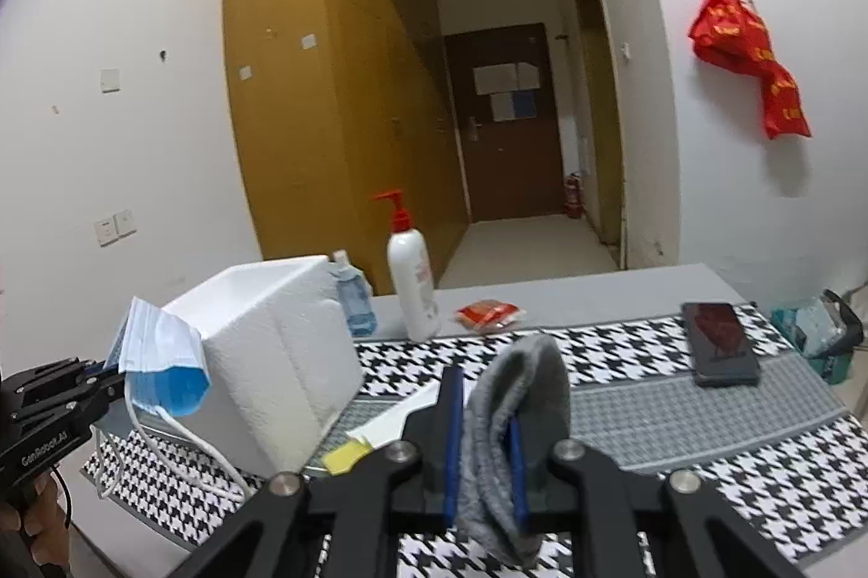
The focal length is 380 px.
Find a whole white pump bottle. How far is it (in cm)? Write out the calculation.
Location: (412, 285)
Edge pixels: (394, 189), (424, 340)
Size in the image = sqrt((424 - 394)^2 + (340 - 189)^2) = 154 px
True size ≈ 20.0 cm
Distance from the camera = focal length * true size / size in the image = 380 * 20.0 / 154 = 49.4 cm
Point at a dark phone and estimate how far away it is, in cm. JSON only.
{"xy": [718, 342], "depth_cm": 37.0}
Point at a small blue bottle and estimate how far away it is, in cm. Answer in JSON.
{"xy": [351, 300], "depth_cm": 52.6}
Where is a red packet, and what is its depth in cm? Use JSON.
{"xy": [489, 313], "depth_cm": 49.7}
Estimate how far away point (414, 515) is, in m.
0.065
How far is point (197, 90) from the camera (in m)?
1.136
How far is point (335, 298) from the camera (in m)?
0.386
